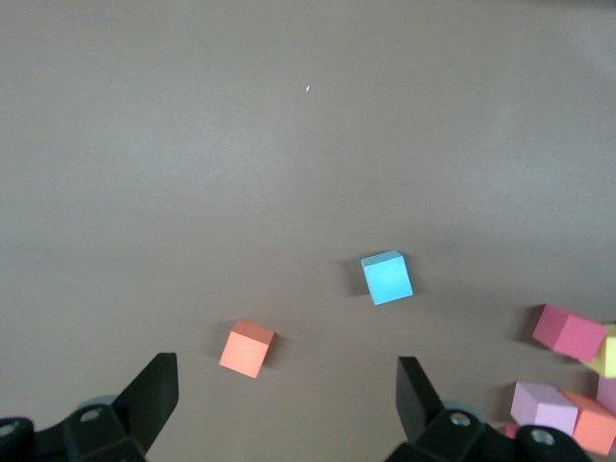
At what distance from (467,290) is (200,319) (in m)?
0.449

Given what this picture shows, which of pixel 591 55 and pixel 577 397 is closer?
pixel 591 55

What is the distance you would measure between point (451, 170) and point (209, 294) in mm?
445

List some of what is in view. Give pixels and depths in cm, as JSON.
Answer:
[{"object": "pink cube", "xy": [543, 404], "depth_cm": 56.2}, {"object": "loose light blue cube", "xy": [387, 277], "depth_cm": 55.2}, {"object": "loose orange cube", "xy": [246, 347], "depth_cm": 57.9}]

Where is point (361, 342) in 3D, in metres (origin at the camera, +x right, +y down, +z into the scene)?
(0.085, 0.180, 0.628)

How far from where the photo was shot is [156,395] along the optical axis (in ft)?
0.428

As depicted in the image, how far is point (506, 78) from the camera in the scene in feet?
1.854

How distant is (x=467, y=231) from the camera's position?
1.956ft

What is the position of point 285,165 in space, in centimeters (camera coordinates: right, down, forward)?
(-4.1, -11.2, 59.8)

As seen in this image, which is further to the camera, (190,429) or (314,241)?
(190,429)

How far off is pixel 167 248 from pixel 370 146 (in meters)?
0.373

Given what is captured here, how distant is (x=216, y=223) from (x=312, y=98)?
254mm

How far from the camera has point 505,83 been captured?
22.28 inches

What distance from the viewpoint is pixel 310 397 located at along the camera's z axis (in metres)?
0.645

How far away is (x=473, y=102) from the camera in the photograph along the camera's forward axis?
572 millimetres

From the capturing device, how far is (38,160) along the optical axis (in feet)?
2.029

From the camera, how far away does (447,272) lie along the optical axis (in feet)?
1.988

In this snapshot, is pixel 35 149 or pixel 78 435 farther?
pixel 35 149
